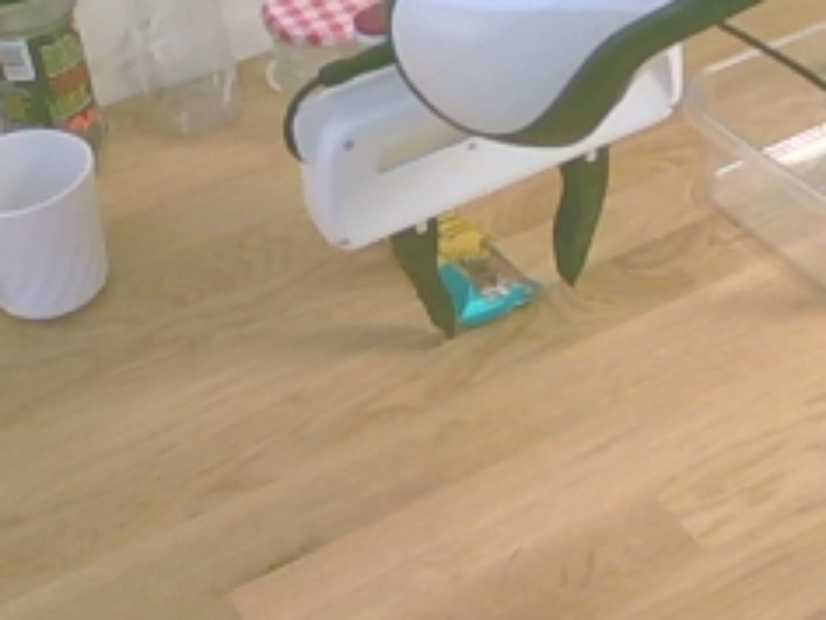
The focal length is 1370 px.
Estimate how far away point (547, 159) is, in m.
0.688
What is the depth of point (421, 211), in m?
0.670
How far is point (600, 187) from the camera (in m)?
0.729
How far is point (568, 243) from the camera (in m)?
0.757
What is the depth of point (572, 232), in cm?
74.7
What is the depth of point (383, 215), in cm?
65.9
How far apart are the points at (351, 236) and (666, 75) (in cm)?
17.8
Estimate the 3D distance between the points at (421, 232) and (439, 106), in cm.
20.3
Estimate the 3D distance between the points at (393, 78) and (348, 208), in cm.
6.5
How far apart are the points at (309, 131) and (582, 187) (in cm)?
16.7
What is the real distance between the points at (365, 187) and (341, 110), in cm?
4.1
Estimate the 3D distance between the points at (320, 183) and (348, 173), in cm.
1.5
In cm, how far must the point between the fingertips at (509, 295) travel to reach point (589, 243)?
5.3
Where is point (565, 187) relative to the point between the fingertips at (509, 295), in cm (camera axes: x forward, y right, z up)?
-2.9, 2.8, 6.0
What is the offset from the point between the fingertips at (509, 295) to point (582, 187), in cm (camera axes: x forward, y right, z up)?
-3.9, 3.6, 6.0
